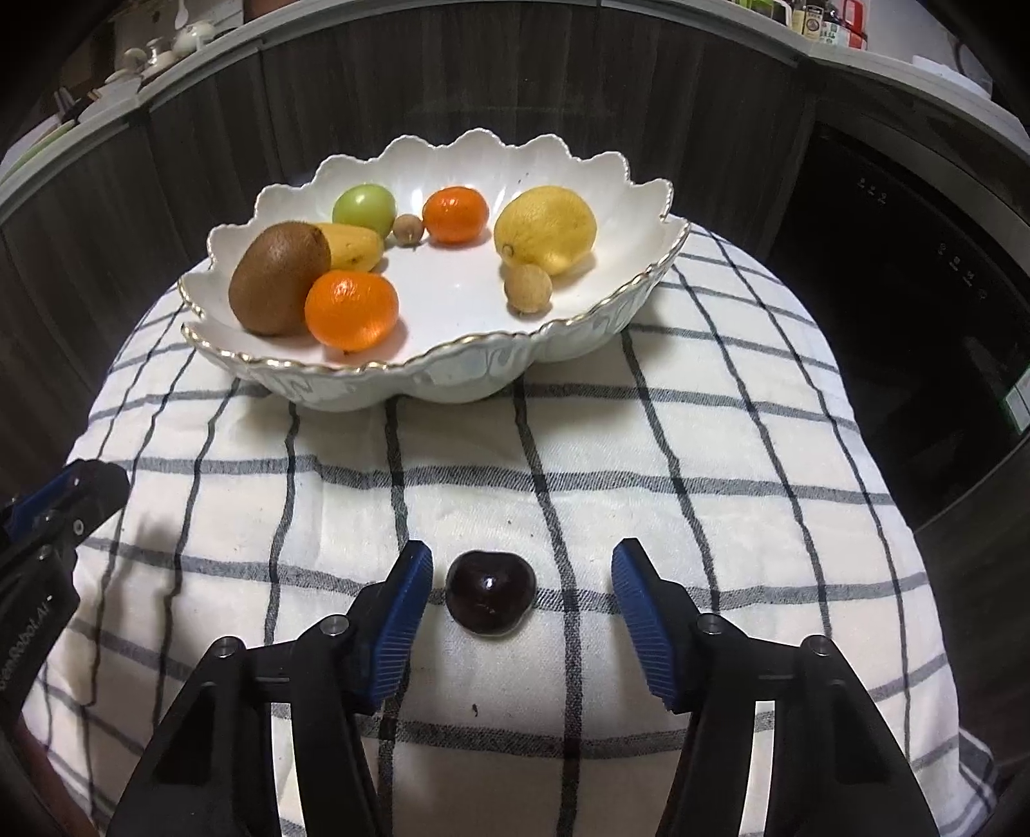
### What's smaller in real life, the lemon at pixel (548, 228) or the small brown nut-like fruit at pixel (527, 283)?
the small brown nut-like fruit

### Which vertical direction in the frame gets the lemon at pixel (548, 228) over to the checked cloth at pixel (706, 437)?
down

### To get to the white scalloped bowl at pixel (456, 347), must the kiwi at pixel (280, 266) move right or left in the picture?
right

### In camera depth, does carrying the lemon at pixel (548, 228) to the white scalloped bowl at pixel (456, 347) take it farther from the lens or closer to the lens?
closer

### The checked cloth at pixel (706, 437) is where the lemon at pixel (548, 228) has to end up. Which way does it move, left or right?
right

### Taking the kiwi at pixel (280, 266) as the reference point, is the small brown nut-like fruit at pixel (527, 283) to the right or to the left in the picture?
right

